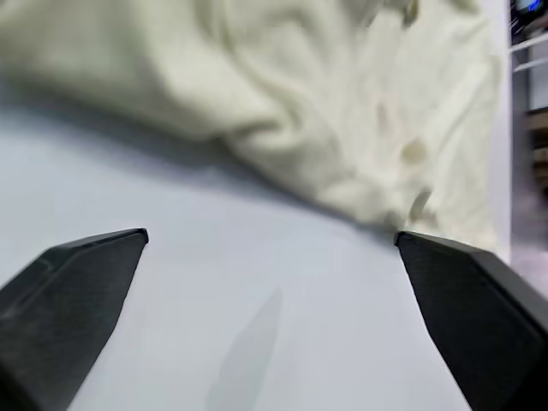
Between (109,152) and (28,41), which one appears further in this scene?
(109,152)

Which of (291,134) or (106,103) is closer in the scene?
(106,103)

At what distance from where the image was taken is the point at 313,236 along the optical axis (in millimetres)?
165

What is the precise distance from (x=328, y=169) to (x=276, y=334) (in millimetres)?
97

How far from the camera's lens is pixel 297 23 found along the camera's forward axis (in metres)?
0.12

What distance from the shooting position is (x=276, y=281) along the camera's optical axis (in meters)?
0.15

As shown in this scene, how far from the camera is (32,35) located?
0.07m

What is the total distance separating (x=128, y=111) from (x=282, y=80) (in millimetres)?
67

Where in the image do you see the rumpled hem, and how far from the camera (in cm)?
(300, 112), 12.4 cm

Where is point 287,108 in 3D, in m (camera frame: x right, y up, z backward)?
(0.006, 0.052, -0.121)

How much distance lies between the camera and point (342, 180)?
0.516ft

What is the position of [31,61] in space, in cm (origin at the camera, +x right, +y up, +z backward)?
(-7.3, 4.7, -7.6)

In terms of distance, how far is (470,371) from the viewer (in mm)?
62

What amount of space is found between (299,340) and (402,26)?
23.7 cm

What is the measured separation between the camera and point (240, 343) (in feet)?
0.43

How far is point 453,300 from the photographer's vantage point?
2.67 inches

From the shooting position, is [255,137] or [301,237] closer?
[255,137]

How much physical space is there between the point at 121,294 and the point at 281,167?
0.09 m
